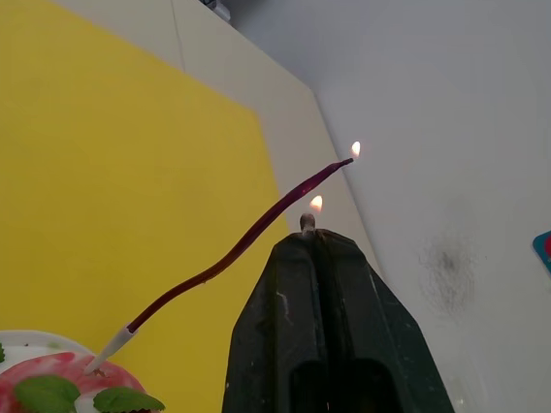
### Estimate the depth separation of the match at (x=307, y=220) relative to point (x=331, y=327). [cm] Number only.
3.9

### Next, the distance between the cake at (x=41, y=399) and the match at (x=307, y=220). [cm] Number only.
10.5

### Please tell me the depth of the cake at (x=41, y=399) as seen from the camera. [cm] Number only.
12.3

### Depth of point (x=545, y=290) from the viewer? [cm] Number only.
54.4

